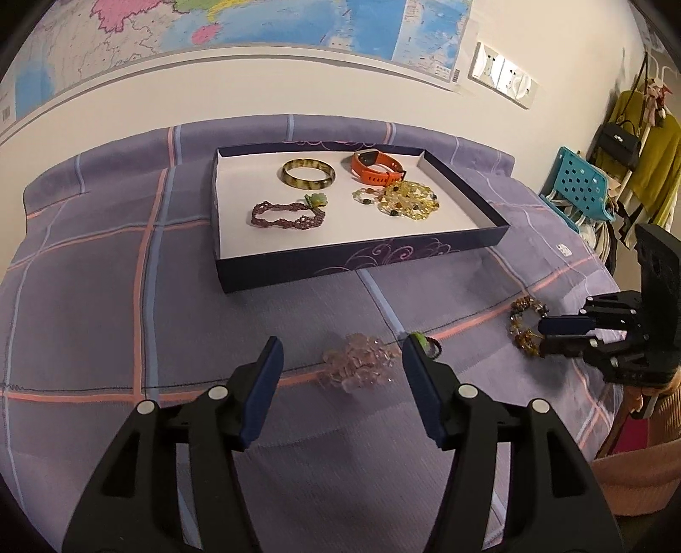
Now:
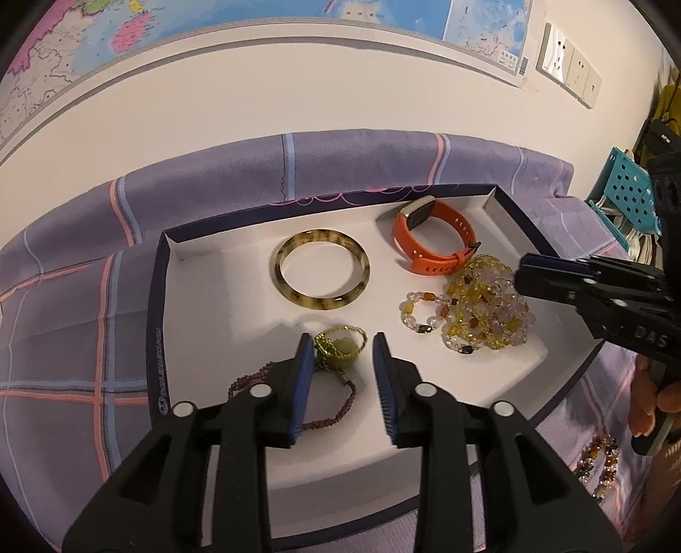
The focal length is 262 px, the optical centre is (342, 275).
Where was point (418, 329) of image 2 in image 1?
[363, 201]
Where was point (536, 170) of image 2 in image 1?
[474, 155]
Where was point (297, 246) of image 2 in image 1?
[294, 167]
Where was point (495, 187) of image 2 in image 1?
[424, 151]
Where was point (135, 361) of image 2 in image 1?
[185, 209]
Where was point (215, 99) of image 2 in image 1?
[249, 87]
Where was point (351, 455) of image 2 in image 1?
[321, 245]
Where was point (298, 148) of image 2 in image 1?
[296, 123]
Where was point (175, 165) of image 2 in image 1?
[217, 123]
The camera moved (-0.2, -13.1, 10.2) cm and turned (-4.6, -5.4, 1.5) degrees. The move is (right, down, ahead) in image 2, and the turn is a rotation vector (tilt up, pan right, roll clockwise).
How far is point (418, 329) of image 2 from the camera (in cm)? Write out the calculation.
In image 1: (363, 201)
Lens distortion: small
Corrected for the turn = (363, 201) rotated by (4.6, 5.4, -1.5) degrees = (387, 176)
Shift in y = 176 - 329 = -153 px
Pixels from centre = 176 - 275 = -99 px
Depth = (focal length * move down - pixels from centre * move ahead) / shift = (262 * (-13.1) - (-99) * 10.2) / (-153) = (-3432.2 - (-1009.8)) / (-153) = -2422.4 / (-153) = 15.8 cm
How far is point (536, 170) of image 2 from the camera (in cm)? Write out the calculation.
In image 1: (474, 155)
Lens distortion: too large to triangulate
Estimated depth ≈ 32.7 cm
